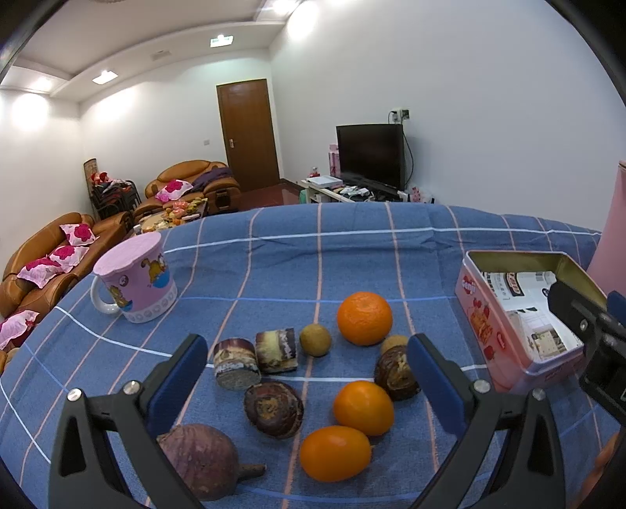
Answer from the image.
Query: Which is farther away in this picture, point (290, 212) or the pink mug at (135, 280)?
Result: point (290, 212)
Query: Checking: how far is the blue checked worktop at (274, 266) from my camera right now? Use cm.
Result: 29.4
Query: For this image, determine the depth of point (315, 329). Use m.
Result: 0.187
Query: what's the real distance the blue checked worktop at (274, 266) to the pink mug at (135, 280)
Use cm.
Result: 16.9
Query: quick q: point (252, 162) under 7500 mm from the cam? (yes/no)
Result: yes
